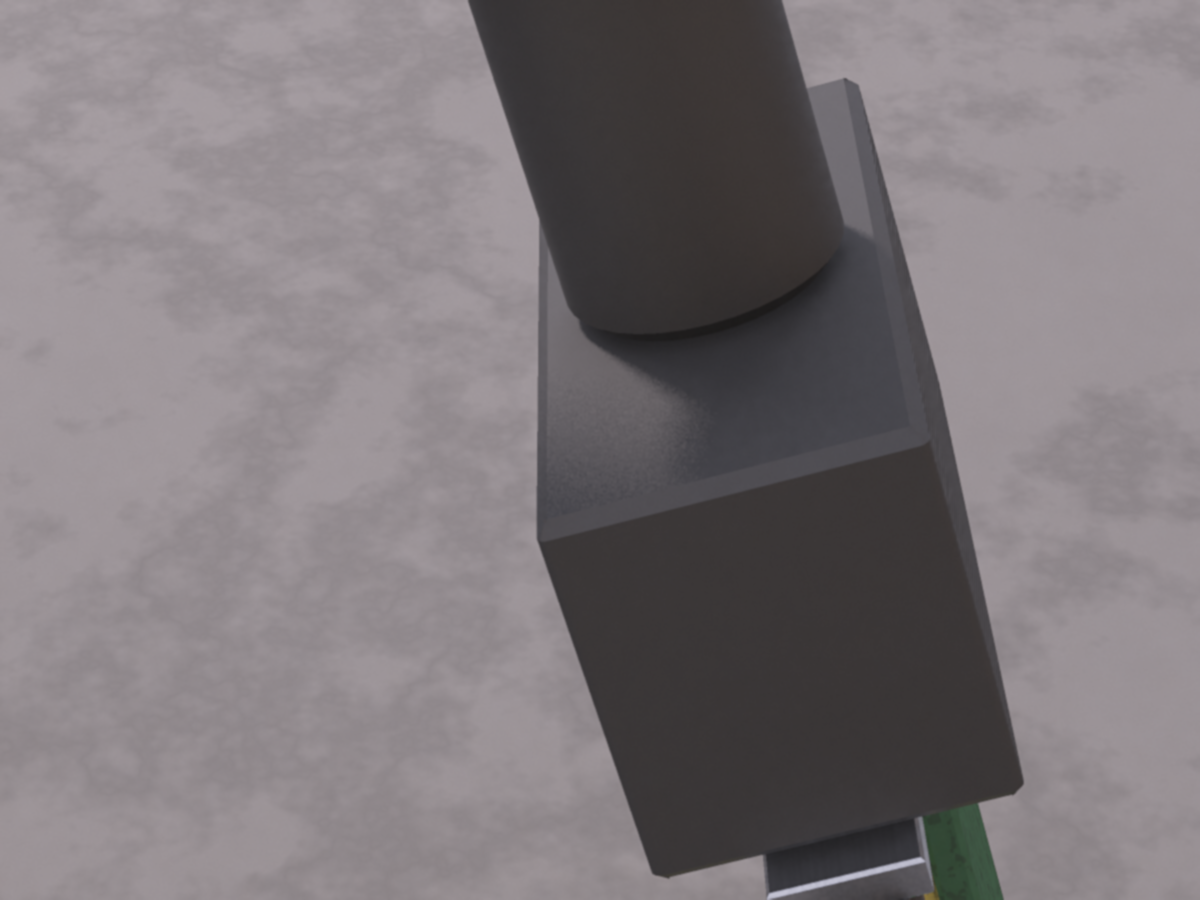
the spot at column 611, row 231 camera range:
46.0 centimeters
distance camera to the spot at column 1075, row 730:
74.4 centimeters
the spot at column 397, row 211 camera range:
89.1 centimeters
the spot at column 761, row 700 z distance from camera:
44.8 centimeters
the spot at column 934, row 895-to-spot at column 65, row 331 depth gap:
34.4 centimeters
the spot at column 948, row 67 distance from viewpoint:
94.6 centimeters
